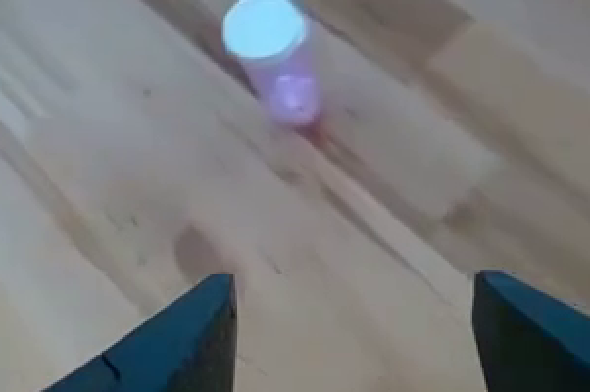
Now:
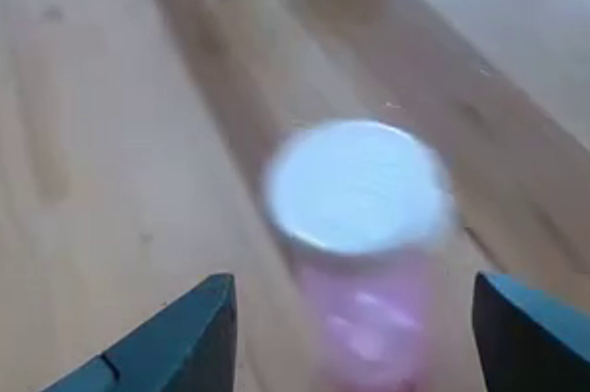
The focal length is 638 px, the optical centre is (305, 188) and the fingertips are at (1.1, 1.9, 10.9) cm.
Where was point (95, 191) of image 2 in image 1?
[99, 77]
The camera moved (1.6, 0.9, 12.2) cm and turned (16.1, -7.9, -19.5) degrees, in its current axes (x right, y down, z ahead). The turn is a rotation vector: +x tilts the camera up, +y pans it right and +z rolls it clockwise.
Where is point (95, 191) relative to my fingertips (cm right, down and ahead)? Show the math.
Same point in image 1: (99, 77)
Lens distortion: small
Corrected for the turn = (99, 77) rotated by (-16.1, 7.9, 19.5) degrees = (211, 210)
Parallax in x = 211 − 95 = 116 px
Pixels from centre = 211 − 305 = -94 px
Depth = (focal length × move right − pixels from centre × move ahead) ÷ parallax = (638 × 1.6 − (-94) × 12.2) ÷ 116 = (1020.8 − (-1146.8)) ÷ 116 = 2167.6 ÷ 116 = 18.7 cm
Right of the camera = (x − centre x) × depth ÷ focal length = (95 − 305) × 18.7 ÷ 638 = -6.2 cm
Down from the camera = (y − centre y) × depth ÷ focal length = (191 − 188) × 18.7 ÷ 638 = 0.1 cm
Offset = (right, down, depth) − fingertips = (-6.2, 0.1, 18.7) − (1.1, 1.9, 10.9) = (-7.3, -1.8, 7.8) cm
Would closing now pinch that exact spot? no
